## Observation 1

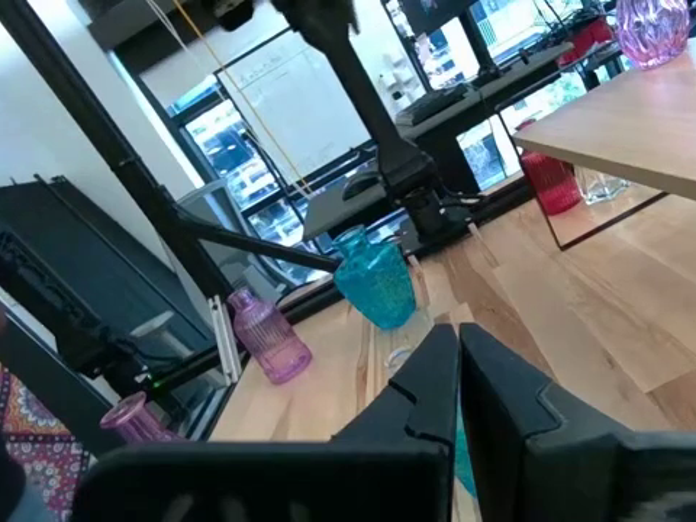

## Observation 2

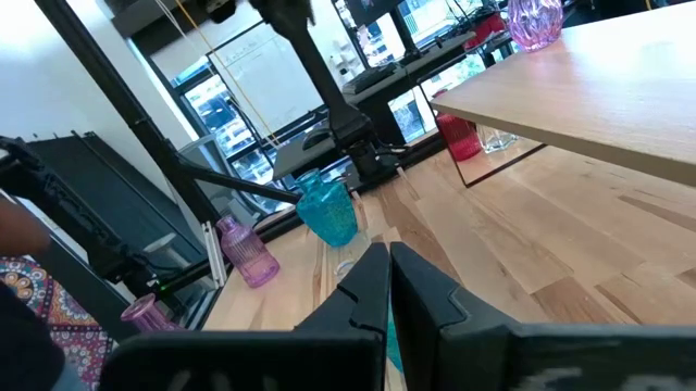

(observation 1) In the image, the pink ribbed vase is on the right.
